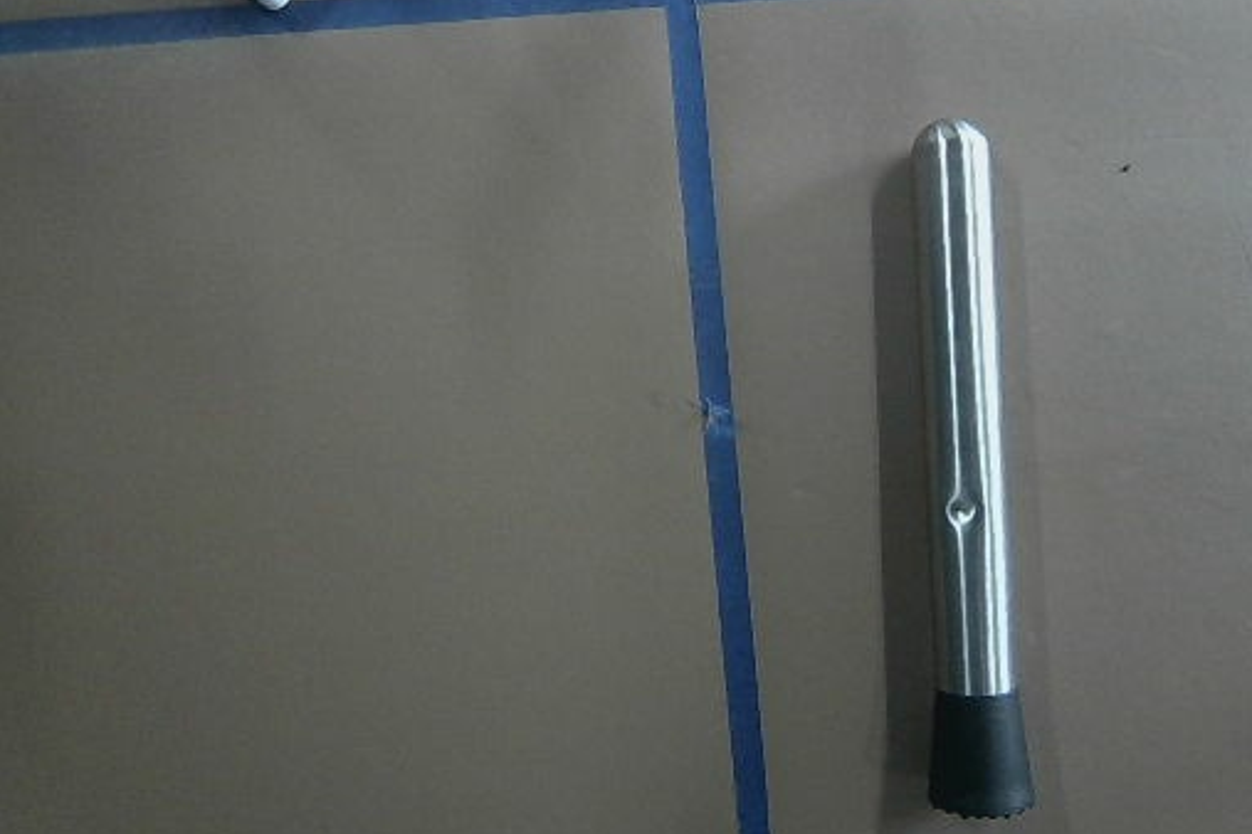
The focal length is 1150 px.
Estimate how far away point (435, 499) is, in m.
0.352
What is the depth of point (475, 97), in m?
0.353
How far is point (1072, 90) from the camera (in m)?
0.365
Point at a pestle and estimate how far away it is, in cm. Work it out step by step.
Pixel: (969, 482)
Endpoints: (936, 122), (982, 818)
Apparent size = √((982 - 936)² + (818 - 122)²) = 698 px
Real size ≈ 20.7 cm
Distance = focal length × real size / apparent size = 1150 × 20.7 / 698 = 34.1 cm
